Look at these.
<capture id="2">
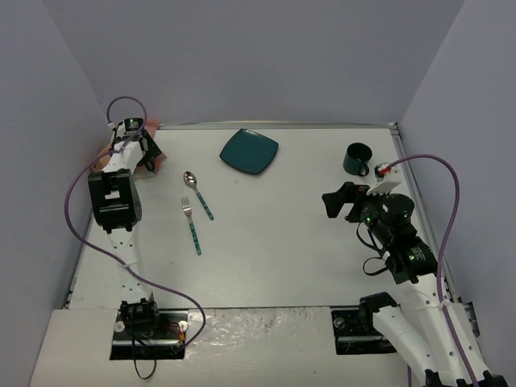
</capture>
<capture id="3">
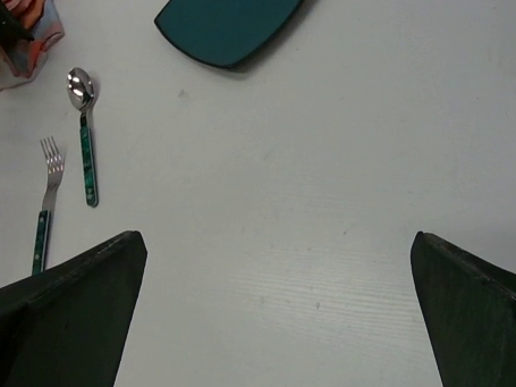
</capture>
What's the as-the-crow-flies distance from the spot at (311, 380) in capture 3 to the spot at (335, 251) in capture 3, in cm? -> 10.7 centimetres
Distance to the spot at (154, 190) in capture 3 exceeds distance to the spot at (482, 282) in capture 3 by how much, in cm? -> 40.9 centimetres
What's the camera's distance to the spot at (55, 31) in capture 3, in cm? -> 69.8 centimetres
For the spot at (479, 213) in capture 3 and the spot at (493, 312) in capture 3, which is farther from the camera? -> the spot at (479, 213) in capture 3
